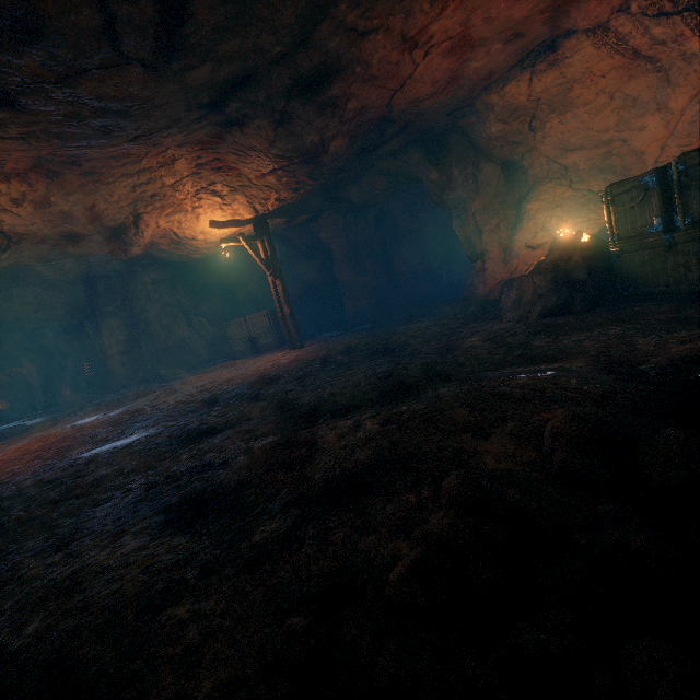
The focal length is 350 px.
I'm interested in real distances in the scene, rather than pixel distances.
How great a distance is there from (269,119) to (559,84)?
6320 mm

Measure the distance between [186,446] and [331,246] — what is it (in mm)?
12434

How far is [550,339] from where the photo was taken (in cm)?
458

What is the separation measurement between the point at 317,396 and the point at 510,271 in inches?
320

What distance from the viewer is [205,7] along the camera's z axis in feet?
13.2

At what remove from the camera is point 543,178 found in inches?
371

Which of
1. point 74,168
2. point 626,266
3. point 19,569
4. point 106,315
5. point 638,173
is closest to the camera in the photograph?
point 19,569

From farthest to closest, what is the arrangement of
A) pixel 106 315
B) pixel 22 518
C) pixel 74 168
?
pixel 106 315 > pixel 74 168 > pixel 22 518

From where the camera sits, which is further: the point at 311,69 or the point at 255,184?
the point at 255,184

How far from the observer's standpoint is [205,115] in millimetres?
6379

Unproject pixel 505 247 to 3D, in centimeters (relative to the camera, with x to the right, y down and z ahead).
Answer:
(470, -308, 1055)

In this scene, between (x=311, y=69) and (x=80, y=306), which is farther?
(x=80, y=306)

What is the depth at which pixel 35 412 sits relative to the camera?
16.8 m

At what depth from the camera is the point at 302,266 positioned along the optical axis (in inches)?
698

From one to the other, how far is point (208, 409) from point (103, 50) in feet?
16.8

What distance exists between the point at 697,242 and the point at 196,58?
697 cm

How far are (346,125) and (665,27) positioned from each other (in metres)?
5.73

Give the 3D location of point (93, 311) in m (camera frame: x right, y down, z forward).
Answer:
(-11.83, -1.79, 16.14)

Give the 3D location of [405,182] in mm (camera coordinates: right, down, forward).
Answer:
(2008, -6105, 12727)

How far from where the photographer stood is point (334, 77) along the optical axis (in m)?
5.96

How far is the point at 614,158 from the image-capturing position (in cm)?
862

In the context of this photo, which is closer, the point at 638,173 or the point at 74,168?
the point at 74,168

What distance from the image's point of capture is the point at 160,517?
2568mm
